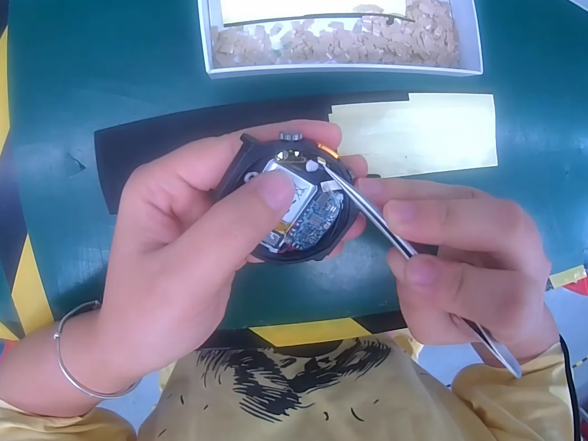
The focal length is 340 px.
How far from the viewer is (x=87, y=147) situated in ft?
0.60

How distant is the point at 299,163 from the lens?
12.1 centimetres

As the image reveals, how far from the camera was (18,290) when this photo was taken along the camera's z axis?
0.20 meters

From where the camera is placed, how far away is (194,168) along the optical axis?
0.394 feet

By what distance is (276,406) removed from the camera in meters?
0.23

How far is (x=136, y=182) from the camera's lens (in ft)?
0.40

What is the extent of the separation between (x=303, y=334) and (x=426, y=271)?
15.7cm

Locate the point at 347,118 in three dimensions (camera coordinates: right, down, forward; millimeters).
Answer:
(35, -64, 205)

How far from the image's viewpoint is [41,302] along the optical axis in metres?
0.21

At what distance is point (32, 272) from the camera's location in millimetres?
200

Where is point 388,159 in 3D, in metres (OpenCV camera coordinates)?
(0.063, -0.040, 0.217)

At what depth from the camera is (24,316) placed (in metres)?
0.21

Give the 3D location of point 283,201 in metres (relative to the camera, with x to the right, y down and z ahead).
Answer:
(-0.003, -0.006, 0.116)
